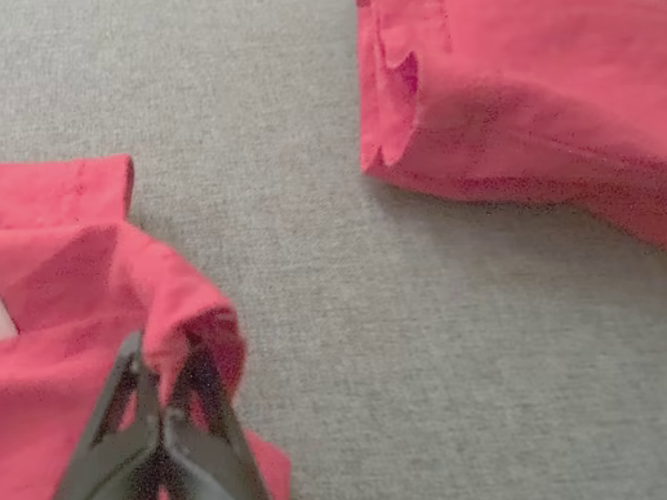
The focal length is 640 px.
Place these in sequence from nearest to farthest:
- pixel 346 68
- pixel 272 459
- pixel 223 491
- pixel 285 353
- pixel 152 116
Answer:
1. pixel 223 491
2. pixel 272 459
3. pixel 285 353
4. pixel 152 116
5. pixel 346 68

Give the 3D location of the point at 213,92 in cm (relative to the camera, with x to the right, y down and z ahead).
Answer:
(-4.1, -5.5, 22.3)

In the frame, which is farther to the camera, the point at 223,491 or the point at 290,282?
the point at 290,282

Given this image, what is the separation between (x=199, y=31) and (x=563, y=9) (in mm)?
130

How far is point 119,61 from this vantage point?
23.6cm

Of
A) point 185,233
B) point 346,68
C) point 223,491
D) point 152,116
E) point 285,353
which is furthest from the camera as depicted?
point 346,68

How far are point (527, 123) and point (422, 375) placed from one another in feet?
0.200

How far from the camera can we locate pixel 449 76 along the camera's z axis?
0.158m

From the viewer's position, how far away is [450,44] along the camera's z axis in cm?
19.2

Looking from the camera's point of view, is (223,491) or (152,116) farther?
(152,116)

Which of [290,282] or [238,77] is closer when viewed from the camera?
[290,282]

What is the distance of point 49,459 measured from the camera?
112 millimetres

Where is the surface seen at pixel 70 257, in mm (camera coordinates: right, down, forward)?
(-52, 1, 120)

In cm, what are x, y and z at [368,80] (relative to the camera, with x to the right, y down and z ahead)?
(0.9, -5.1, 20.6)

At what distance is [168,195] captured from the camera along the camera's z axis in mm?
185

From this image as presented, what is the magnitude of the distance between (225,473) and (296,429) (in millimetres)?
72

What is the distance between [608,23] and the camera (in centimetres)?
19.1

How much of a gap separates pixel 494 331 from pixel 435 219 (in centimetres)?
3.7

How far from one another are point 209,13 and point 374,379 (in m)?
0.183

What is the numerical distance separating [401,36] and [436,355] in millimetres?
89

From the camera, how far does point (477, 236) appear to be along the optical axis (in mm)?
186

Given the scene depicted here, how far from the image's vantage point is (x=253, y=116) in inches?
8.46

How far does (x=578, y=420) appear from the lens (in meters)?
0.154
